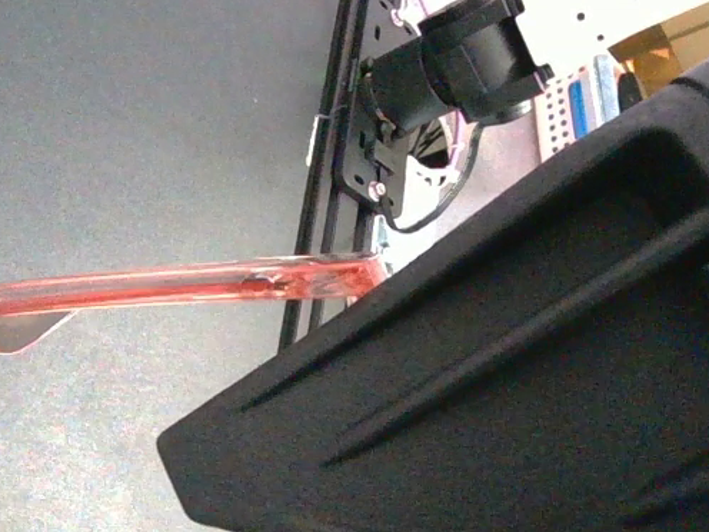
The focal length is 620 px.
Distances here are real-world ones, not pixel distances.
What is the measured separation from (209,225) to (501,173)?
382 mm

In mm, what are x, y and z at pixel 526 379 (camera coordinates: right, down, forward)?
(21, 14, 74)

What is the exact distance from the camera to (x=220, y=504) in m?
0.088

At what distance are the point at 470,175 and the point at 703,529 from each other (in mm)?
555

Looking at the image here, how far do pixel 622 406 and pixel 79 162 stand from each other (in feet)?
0.994

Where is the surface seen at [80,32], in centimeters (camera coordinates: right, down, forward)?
(-14.0, -12.0, 33.0)

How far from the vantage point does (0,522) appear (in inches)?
10.19

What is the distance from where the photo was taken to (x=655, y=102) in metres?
0.066

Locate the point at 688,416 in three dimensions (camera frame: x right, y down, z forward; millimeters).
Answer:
(38, 17, 67)

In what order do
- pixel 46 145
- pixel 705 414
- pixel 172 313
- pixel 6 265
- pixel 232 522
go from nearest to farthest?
pixel 705 414, pixel 232 522, pixel 6 265, pixel 46 145, pixel 172 313

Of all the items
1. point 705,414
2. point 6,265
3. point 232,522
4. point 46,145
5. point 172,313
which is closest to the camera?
point 705,414

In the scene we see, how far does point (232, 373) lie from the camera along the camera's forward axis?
35.5cm

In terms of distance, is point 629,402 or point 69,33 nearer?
point 629,402

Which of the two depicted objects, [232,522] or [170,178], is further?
[170,178]

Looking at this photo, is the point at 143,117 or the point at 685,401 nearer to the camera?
the point at 685,401

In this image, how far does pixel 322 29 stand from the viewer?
0.479 metres

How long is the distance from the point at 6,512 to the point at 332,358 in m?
0.240

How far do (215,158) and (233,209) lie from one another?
32mm

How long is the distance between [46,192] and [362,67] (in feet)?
0.874

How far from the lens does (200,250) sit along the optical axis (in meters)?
0.357

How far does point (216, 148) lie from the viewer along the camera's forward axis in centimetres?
38.0

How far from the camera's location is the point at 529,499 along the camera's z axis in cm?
7.3

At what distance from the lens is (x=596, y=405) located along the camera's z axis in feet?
0.233
